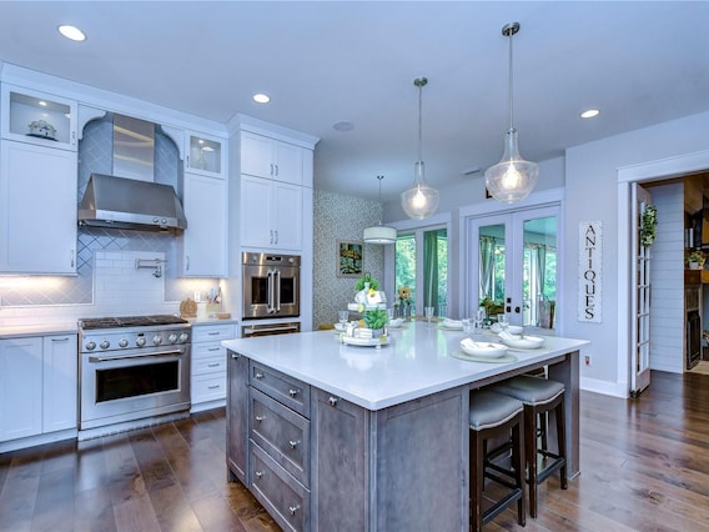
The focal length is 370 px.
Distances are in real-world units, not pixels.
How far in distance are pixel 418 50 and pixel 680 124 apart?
3.00 m

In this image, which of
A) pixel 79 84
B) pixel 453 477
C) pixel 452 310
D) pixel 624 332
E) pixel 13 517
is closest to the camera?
pixel 453 477

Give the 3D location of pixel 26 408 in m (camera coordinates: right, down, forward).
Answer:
(-2.47, 1.07, 2.71)

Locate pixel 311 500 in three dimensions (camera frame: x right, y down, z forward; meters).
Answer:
(-0.19, 1.02, 1.62)

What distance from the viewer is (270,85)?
3.10 meters

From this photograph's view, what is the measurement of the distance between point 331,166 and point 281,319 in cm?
240

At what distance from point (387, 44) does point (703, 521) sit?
10.9 ft

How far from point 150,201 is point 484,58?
308cm

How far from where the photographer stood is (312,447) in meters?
1.62

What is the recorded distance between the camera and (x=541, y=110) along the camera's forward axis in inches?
141

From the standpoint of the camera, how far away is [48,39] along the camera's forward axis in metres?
2.48

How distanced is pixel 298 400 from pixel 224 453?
147 cm

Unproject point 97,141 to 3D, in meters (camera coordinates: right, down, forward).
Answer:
(-2.48, -1.20, 3.51)

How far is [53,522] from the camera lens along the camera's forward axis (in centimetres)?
192

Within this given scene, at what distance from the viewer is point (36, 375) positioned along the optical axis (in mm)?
2756

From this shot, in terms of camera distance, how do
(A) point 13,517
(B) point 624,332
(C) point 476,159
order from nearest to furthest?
(A) point 13,517 → (B) point 624,332 → (C) point 476,159

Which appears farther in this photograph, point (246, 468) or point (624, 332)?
point (624, 332)

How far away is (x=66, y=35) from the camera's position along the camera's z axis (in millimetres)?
2429

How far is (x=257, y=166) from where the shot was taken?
3.89m

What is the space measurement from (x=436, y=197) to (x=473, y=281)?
2845 millimetres

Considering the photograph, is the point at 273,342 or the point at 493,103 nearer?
the point at 273,342

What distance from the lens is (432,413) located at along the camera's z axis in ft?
5.11
